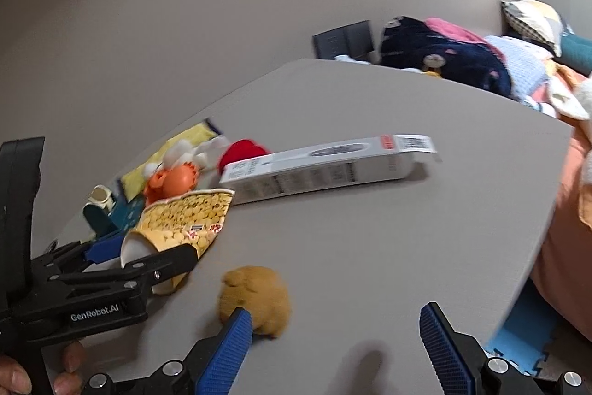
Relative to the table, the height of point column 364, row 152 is 1.1 inches.
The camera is 5.7 inches above the table.
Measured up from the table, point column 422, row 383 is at 0.0 inches.
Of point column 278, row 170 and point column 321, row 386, point column 321, row 386 is lower.
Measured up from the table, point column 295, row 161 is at 1.0 inches.
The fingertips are 0.9 inches off the table.
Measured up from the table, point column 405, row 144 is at 1.0 inches.
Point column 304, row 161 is 1.0 inches above the table.
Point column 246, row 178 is 1.0 inches above the table.
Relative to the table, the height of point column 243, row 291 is 1.6 inches.
